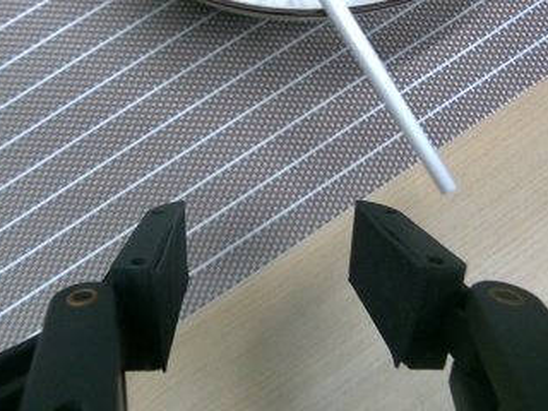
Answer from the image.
Input: From the camera, how far is point <249, 268>? [cm] No need to be exact. Say it as you would aloud.
Output: Thirteen centimetres
Input: What distance is point <5, 59> from the camera at? [cm] No need to be exact. Say it as you would aloud.
Output: Thirteen centimetres
Input: Work out how far point <530, 139> is from the camera's viewpoint. [cm] No need to be exact. Say it as you would aloud.
Output: Fifteen centimetres
Input: Find the difference in distance from the camera, point <547, 170> versus point <84, 201>. [cm] No need to be exact. Say it as you would aloud.
Output: Two centimetres
Input: From the camera, how far is point <514, 257>? [cm] No need to be exact. Say it as you would aloud.
Output: Fifteen centimetres
